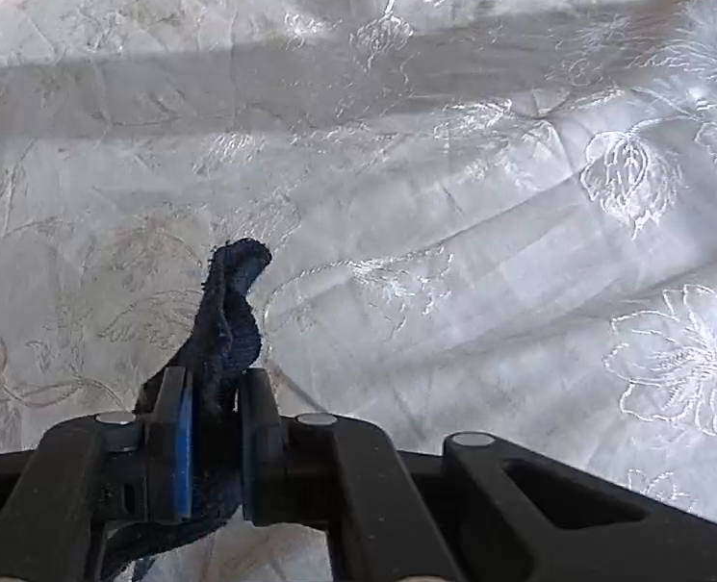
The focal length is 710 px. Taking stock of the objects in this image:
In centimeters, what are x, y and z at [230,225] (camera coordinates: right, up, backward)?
(-6.7, 3.4, -37.2)

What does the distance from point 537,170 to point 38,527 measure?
12.24 inches

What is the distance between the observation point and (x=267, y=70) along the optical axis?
0.54 m

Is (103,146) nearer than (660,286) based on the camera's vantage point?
No

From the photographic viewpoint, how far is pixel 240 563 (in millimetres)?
248

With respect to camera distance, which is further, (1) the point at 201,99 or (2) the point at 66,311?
(1) the point at 201,99

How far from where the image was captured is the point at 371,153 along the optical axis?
1.276 feet

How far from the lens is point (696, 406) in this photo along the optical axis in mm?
245

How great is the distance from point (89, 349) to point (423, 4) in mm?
389

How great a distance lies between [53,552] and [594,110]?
1.150ft

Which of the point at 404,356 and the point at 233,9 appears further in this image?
the point at 233,9

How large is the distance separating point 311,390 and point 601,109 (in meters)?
0.21

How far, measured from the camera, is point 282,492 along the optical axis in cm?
9.7

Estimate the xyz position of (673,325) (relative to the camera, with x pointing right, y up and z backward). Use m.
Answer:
(0.125, -0.016, -0.264)

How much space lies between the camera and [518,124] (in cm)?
36.8

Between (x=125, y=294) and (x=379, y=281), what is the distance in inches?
5.78

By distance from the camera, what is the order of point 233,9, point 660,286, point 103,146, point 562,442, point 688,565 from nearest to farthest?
point 688,565 → point 562,442 → point 660,286 → point 103,146 → point 233,9

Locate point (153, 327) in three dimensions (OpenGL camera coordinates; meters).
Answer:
(-0.101, -0.019, -0.346)

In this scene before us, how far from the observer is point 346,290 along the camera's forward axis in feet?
1.03

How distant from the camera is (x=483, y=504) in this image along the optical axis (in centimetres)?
8.0

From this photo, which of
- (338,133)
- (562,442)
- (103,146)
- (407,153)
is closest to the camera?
(562,442)

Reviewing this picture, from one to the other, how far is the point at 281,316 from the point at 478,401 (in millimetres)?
97

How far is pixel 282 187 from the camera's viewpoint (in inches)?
15.27
